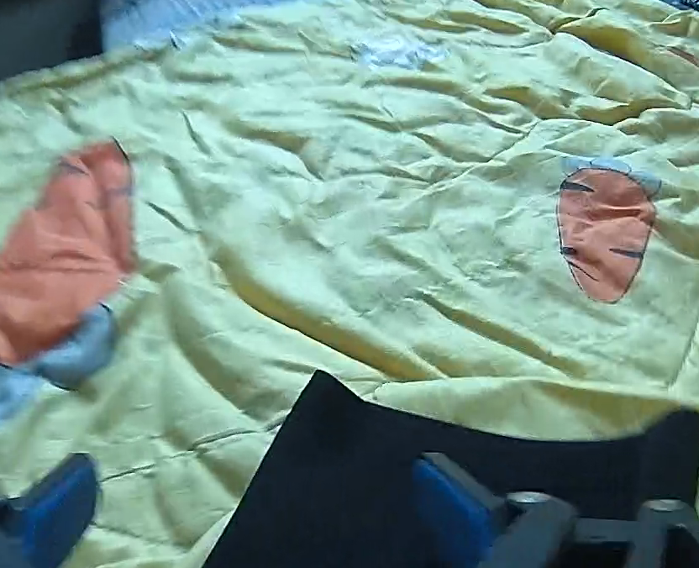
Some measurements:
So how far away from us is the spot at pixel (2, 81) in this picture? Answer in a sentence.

The picture puts the spot at pixel (2, 81) at a depth of 1064 millimetres.

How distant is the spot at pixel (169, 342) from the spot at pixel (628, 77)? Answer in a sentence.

The estimated distance from the spot at pixel (169, 342) to the spot at pixel (628, 77) is 300 millimetres.

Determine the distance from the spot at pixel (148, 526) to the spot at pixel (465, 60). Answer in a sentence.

Between the spot at pixel (148, 526) and the spot at pixel (465, 60), the distance is 332 millimetres.

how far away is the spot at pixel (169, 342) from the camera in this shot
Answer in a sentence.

The camera is separated from the spot at pixel (169, 342) by 214 millimetres.

